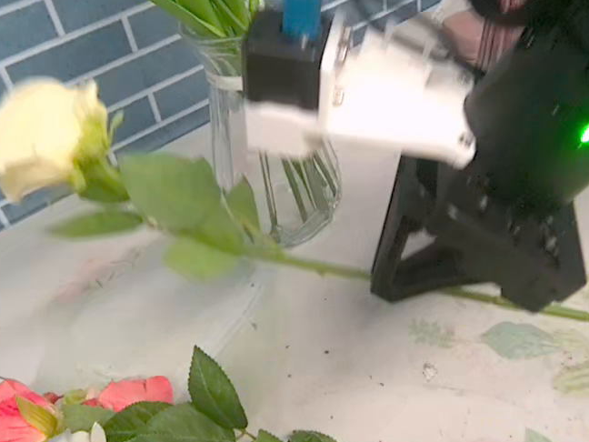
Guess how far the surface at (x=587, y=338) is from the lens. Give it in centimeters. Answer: 40.2
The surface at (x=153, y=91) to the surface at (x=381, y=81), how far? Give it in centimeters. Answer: 48.3
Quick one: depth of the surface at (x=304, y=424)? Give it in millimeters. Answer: 397
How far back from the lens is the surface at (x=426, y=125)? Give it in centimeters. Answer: 22.6
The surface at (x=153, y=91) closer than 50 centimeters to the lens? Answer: No.
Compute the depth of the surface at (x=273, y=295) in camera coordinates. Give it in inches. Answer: 19.0
